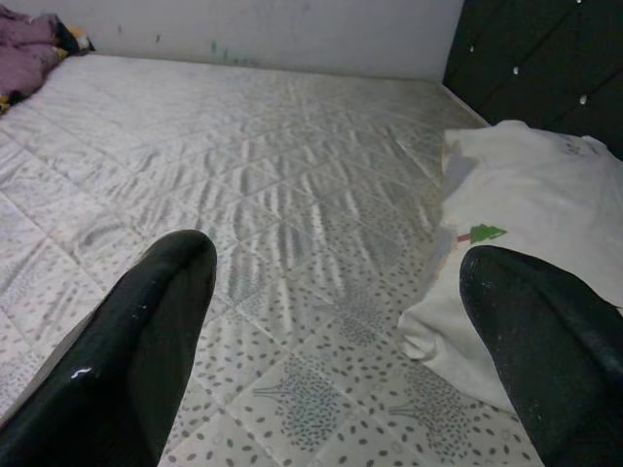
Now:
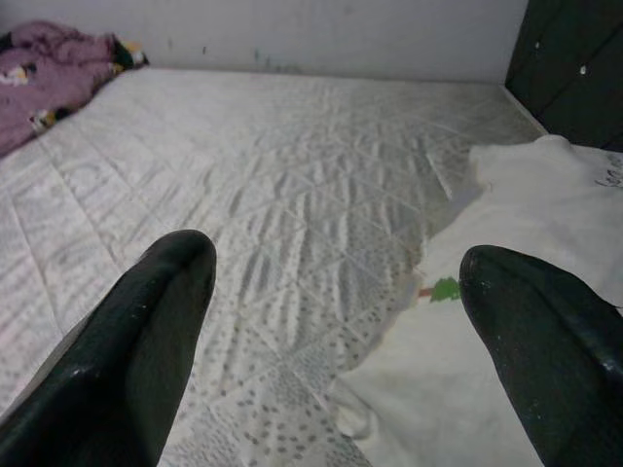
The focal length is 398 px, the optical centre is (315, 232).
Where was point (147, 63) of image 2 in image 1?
[93, 50]
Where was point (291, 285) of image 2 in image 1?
[324, 250]
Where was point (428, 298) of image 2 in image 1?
[468, 241]
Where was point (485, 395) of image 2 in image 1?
hidden
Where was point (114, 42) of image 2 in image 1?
[58, 24]
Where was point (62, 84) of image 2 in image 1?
[6, 66]
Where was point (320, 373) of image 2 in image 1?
[376, 316]
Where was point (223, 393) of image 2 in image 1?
[300, 340]
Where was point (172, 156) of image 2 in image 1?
[161, 141]
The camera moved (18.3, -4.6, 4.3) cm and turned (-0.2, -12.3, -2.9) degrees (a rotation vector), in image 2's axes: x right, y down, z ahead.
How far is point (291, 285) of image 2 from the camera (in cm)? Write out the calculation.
Match in image 1: (324, 250)
Lens distortion: small
Without the rotation = (324, 250) rotated by (0.2, 12.3, 2.9) degrees = (410, 252)
Disparity in x = 410 - 291 = 119 px
Pixels from centre = 410 - 315 = 95 px
Depth = (focal length × move right - pixels from centre × move ahead) / disparity = (398 × 18.3 - 95 × 4.3) / 119 = (7283.4 - 408.5) / 119 = 6874.9 / 119 = 57.8 cm
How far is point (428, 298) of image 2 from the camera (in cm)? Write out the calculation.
Match in image 1: (468, 241)
Lens distortion: small
Without the rotation = (468, 241) rotated by (0.2, 12.3, 2.9) degrees = (576, 252)
Disparity in x = 576 - 428 = 148 px
Pixels from centre = 576 - 315 = 261 px
Depth = (focal length × move right - pixels from centre × move ahead) / disparity = (398 × 18.3 - 261 × 4.3) / 148 = (7283.4 - 1122.3) / 148 = 6161.1 / 148 = 41.6 cm
